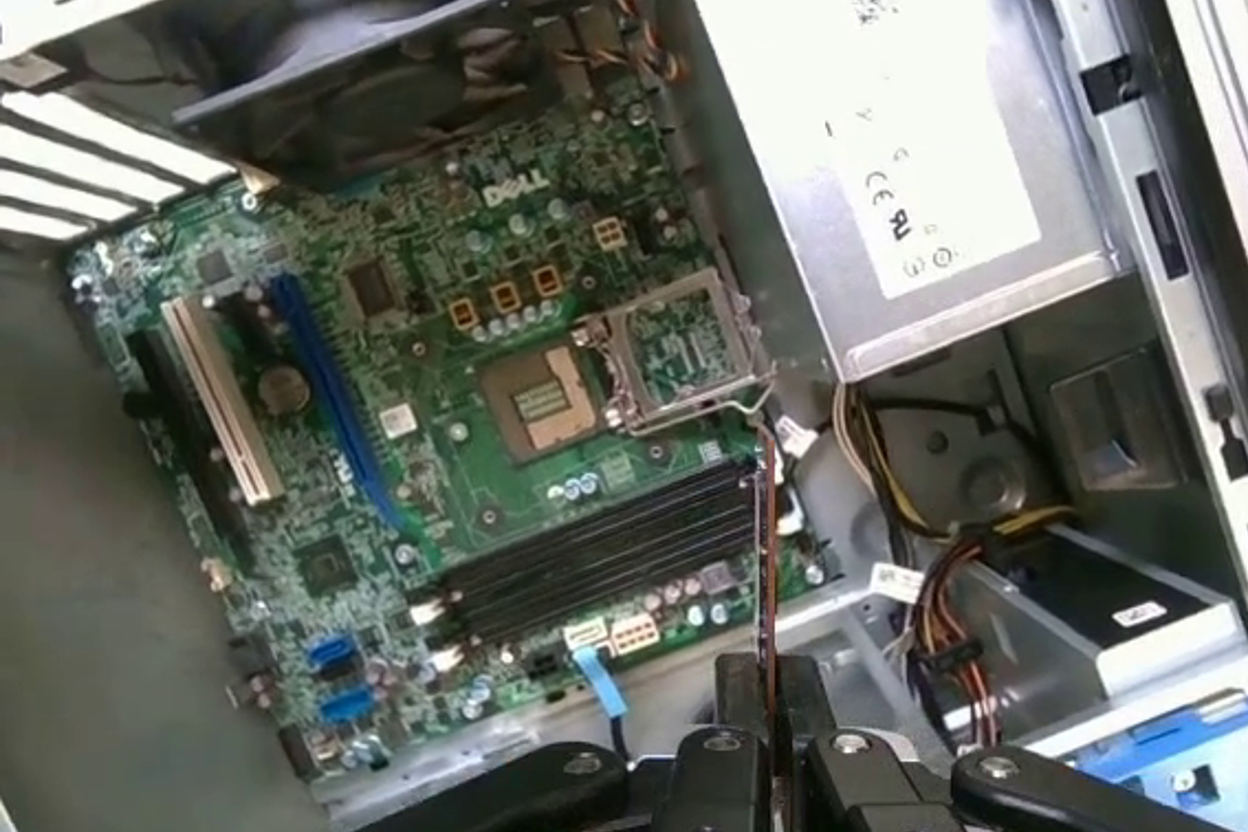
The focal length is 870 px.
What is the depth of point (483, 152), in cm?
35.1
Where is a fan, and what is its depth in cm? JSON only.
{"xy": [355, 51], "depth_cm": 20.9}
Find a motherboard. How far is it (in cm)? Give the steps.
Pixel: (443, 397)
Endpoints: (186, 521), (744, 304)
Apparent size = sqrt((744 - 186)^2 + (521 - 304)^2) = 599 px
Physical size ≈ 25.0 cm
Depth = focal length * physical size / apparent size = 870 * 25.0 / 599 = 36.3 cm
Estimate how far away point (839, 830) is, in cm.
10.1
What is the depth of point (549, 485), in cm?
36.5
